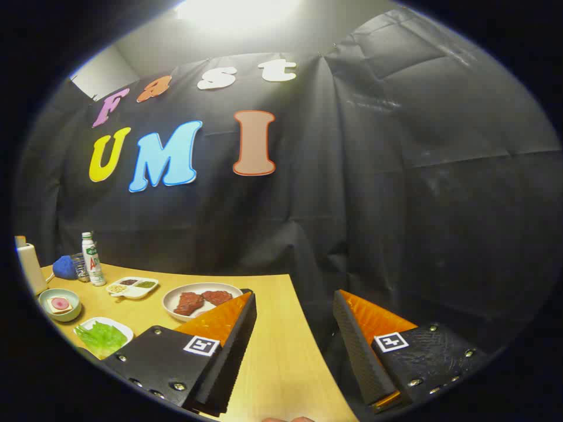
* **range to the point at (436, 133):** 14.5 inches.
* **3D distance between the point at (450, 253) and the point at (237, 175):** 29.1 inches.
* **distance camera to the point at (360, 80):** 22.3 inches.
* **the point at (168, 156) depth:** 24.9 inches.
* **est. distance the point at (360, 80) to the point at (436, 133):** 17.8 inches.
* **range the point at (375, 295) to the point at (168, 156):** 37.5 inches.
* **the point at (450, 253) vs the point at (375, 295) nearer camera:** The point at (450, 253).
